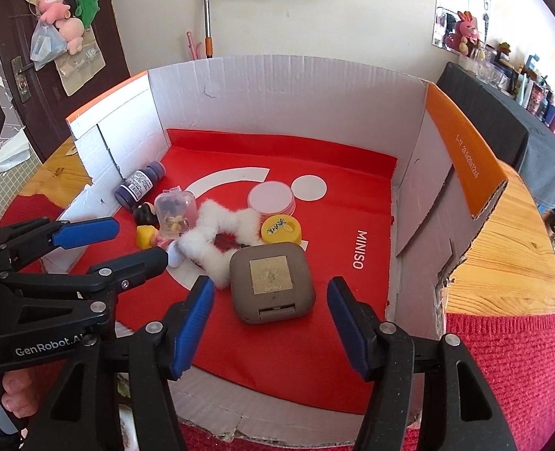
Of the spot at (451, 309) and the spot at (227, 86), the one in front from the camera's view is the spot at (451, 309).
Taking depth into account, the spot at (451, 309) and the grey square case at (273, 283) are 6 in apart.
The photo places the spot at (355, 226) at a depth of 7 in.
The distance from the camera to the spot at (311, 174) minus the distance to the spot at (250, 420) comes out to 5 in.
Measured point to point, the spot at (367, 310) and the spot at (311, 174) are 6 in apart.
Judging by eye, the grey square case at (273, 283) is 5 in from the camera.
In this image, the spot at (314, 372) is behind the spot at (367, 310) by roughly 1 in.
